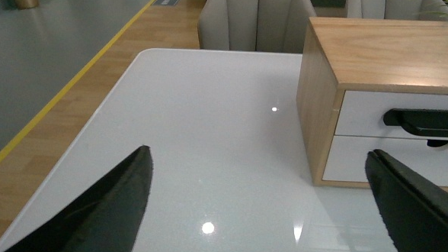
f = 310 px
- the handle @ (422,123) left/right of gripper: Right
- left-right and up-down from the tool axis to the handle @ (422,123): Right: 254mm, then down: 171mm
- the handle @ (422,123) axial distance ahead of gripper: 258mm
